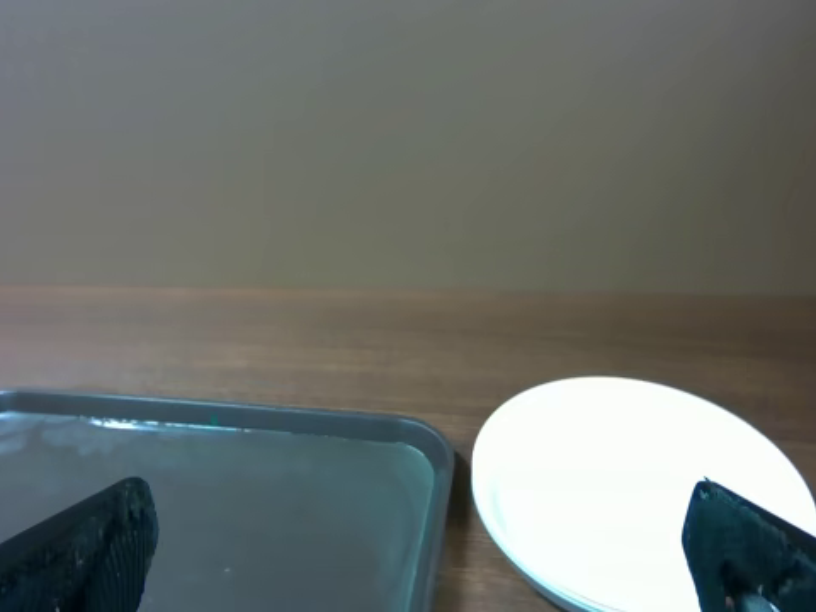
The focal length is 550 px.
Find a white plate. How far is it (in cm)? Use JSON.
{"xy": [597, 449], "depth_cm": 38.0}
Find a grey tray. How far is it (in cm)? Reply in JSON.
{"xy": [301, 492], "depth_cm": 35.8}
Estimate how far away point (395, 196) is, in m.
0.601
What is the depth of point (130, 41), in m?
0.563
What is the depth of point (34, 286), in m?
0.711
